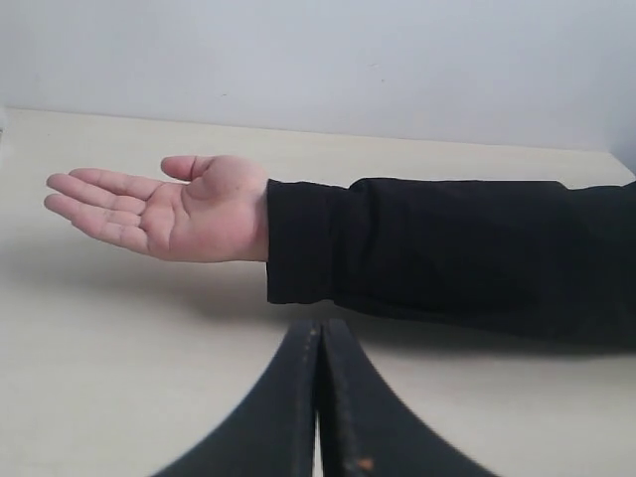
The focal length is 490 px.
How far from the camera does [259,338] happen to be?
1.164 ft

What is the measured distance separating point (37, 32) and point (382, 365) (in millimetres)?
578

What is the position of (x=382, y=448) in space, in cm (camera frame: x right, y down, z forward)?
(0.9, 3.1, 6.7)

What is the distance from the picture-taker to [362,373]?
90 millimetres

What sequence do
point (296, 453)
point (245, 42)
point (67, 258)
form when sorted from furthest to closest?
point (245, 42)
point (67, 258)
point (296, 453)

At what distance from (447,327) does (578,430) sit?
0.347ft

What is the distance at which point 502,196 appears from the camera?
33.6 centimetres

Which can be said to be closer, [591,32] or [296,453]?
[296,453]

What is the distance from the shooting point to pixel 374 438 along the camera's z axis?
0.07 m

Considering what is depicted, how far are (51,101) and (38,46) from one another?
72mm

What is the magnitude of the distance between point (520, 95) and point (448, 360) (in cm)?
44.8

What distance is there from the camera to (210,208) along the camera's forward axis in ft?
1.07

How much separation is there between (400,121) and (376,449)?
643 mm

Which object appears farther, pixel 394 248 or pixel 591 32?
pixel 591 32

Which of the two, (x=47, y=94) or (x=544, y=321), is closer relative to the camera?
(x=544, y=321)

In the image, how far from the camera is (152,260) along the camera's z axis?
0.42 meters

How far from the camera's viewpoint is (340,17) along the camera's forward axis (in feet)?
1.97

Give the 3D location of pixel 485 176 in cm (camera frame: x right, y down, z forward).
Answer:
(21.0, -5.3, 61.3)

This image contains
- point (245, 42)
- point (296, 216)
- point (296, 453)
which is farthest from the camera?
point (245, 42)

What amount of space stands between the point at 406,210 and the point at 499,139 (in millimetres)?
445

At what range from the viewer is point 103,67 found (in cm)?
63.0

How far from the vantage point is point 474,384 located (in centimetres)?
33.6

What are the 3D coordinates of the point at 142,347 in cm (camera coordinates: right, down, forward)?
(-12.0, 8.9, 34.1)
